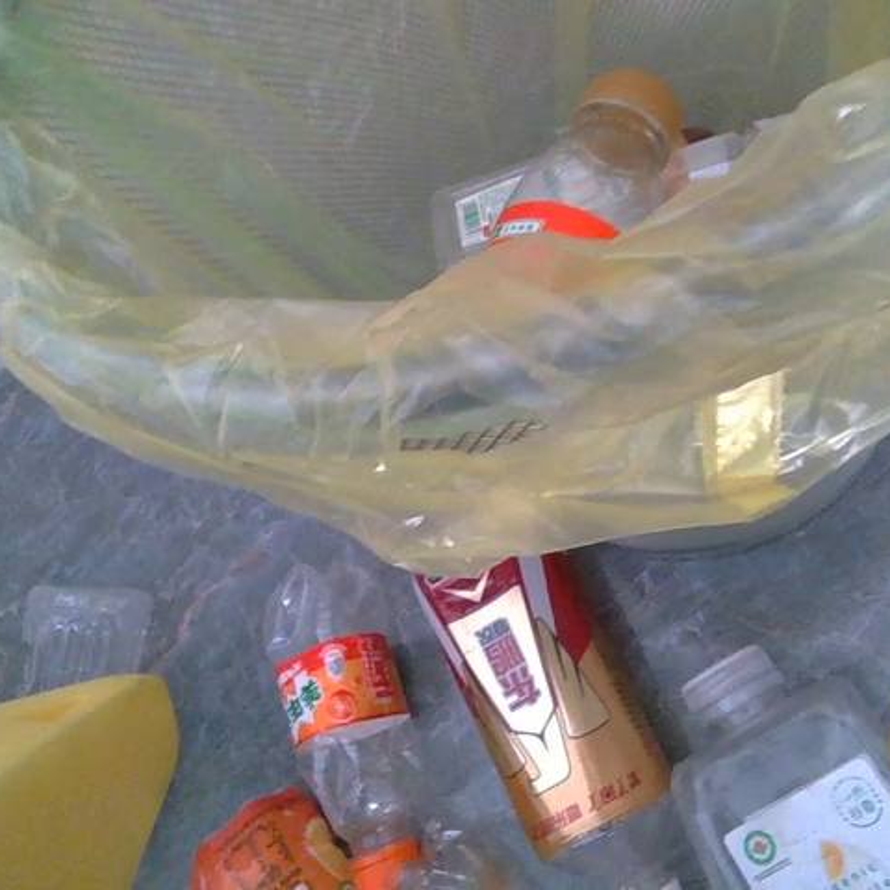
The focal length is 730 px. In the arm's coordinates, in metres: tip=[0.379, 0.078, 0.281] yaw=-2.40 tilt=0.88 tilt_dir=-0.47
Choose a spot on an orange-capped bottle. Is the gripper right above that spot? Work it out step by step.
Orange-capped bottle: pixel (584, 156)
Spot straight below the gripper: (752, 708)
Error right in the image ≈ -0.030 m
Error up in the image ≈ 0.201 m
Image right, in the arm's axes = (cos(yaw), sin(yaw)) = (cos(-2.40), sin(-2.40)) = (-0.737, -0.675)
Image up, in the arm's axes = (-sin(yaw), cos(yaw)) = (0.675, -0.737)
Move = error right × image right + error up × image up = -0.030 × (-0.737, -0.675) + 0.201 × (0.675, -0.737) = (0.158, -0.128) m
Goal = tip + move = (0.379, 0.078) + (0.158, -0.128) = (0.537, -0.050) m
Distance to move = √(0.158² + (-0.128)²) = 0.203 m
Lined up (within 0.02 m)? 0.203 ≥ 0.02, so no
